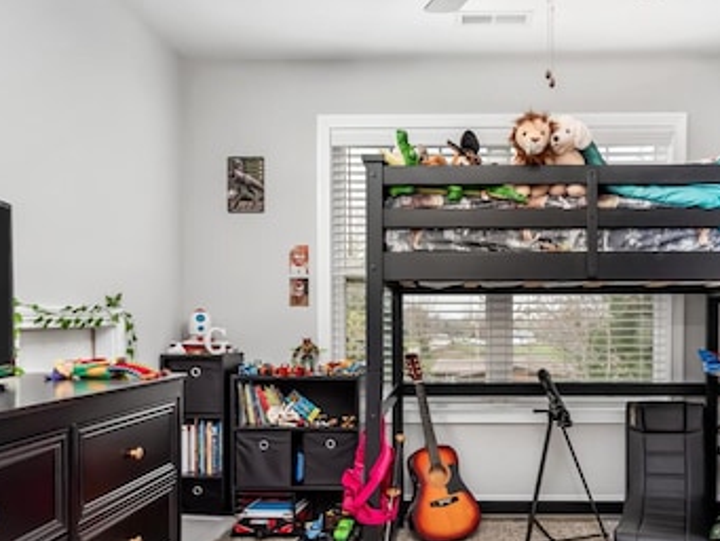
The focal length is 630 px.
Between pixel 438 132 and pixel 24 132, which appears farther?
pixel 438 132

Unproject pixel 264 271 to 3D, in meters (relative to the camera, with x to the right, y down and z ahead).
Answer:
(-0.50, 0.02, 3.61)

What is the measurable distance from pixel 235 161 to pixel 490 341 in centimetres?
171

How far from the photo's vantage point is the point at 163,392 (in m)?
1.93

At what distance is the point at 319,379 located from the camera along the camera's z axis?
313 centimetres

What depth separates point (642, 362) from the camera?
3303mm

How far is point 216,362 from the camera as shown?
3202 mm

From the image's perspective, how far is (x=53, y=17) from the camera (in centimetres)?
268

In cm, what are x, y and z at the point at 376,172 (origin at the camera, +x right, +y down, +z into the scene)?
(7, -33, 227)

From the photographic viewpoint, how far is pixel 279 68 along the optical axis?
145 inches

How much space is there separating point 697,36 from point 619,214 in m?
1.59

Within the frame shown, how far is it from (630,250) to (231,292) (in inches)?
87.6

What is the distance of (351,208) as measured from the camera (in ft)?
11.9

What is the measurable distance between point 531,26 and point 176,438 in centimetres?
245

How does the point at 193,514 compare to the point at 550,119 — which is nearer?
the point at 550,119

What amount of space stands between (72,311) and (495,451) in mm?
2111

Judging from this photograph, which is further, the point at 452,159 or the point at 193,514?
the point at 193,514

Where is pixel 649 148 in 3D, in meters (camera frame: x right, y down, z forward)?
(1.58, -0.66, 3.36)

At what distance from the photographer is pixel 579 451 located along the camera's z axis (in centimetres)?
324

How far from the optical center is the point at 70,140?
8.94 feet

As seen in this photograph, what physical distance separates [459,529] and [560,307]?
4.31 feet
